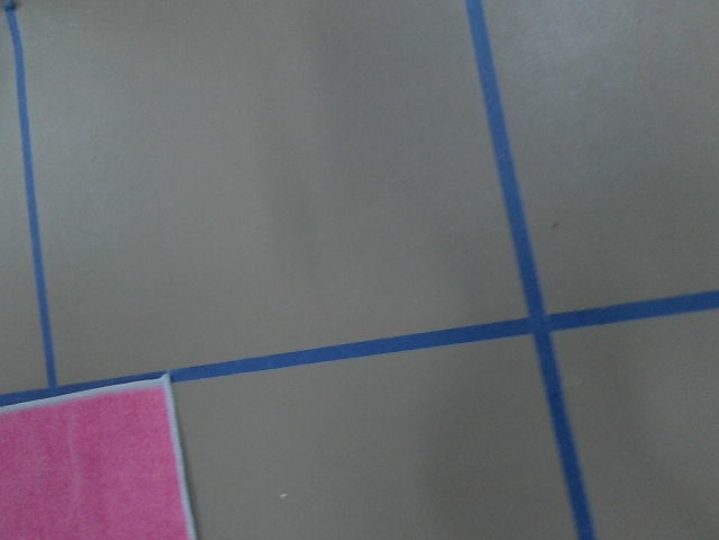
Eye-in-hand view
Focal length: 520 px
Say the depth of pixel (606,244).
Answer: 303 mm
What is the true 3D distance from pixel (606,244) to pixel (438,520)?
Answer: 197 mm
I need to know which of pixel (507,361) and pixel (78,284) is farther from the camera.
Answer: pixel (78,284)
